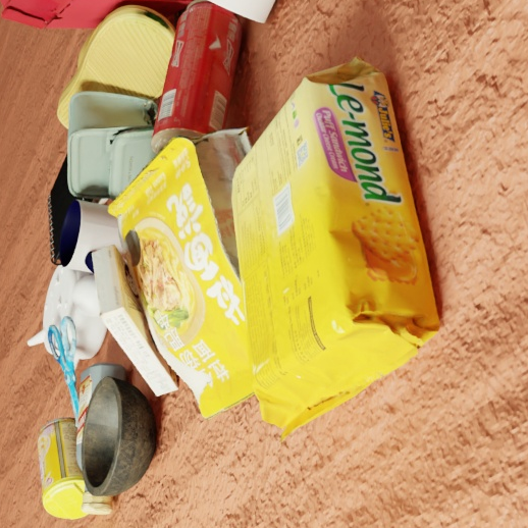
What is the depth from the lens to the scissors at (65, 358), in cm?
114.3
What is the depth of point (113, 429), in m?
0.942
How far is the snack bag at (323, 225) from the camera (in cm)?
66.9
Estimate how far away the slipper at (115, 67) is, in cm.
106.5
